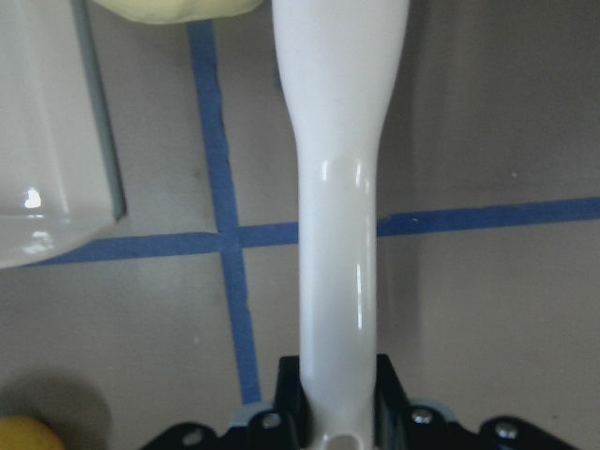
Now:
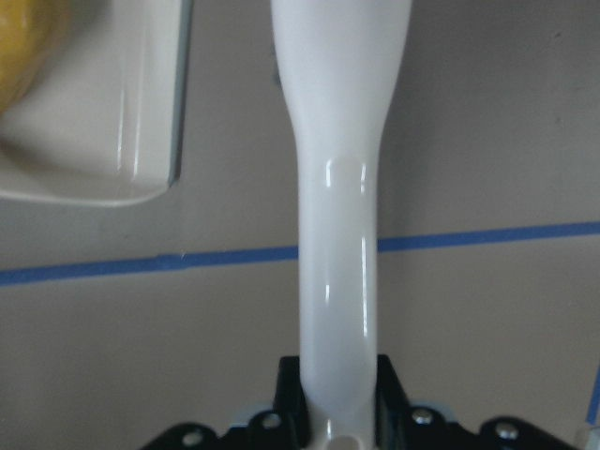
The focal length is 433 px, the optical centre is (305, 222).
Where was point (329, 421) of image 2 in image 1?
moved
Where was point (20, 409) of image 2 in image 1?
out of view
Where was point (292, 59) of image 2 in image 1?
moved
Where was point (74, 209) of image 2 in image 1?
out of view
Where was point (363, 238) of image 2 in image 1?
moved
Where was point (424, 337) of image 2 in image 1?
out of view
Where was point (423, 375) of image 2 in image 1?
out of view
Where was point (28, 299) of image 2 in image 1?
out of view
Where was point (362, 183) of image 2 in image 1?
moved
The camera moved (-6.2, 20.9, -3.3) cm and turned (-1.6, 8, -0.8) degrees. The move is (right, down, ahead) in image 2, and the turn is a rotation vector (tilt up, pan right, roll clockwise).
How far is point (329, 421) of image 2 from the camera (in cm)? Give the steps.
In image 1: it moved, so can't triangulate
Estimated depth ≈ 12.7 cm
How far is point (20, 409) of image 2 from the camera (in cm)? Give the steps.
In image 1: out of view, so can't triangulate
Estimated depth ≈ 30.0 cm
